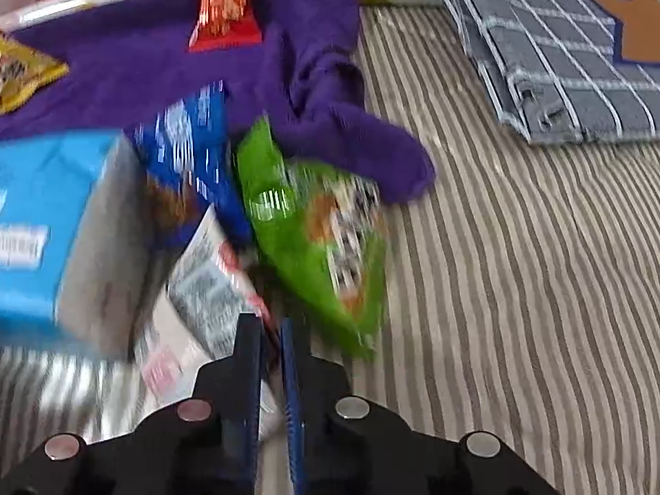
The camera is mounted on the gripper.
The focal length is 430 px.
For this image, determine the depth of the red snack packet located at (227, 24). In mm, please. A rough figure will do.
Roughly 297 millimetres.
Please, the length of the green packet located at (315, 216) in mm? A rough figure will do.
Roughly 79 millimetres.
